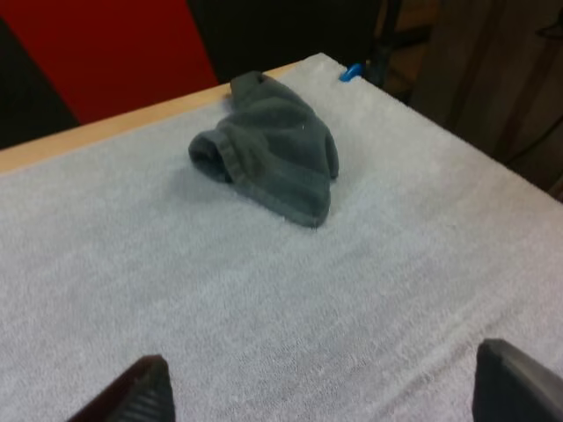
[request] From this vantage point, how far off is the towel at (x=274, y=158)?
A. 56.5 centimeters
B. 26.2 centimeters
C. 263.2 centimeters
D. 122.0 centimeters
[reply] A. 56.5 centimeters
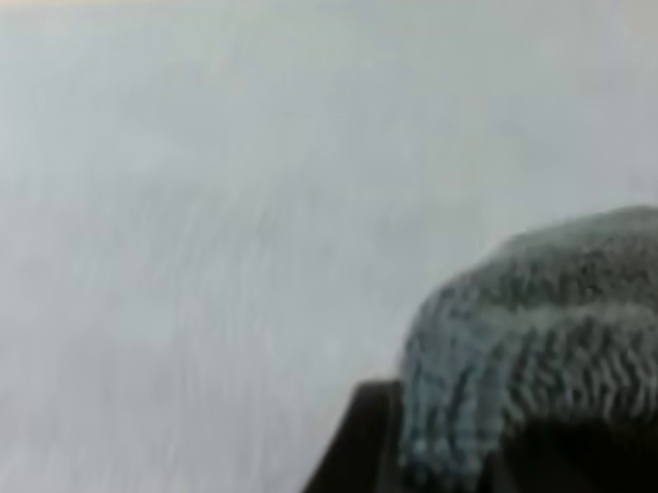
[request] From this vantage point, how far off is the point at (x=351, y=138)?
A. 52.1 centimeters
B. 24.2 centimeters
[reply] A. 52.1 centimeters
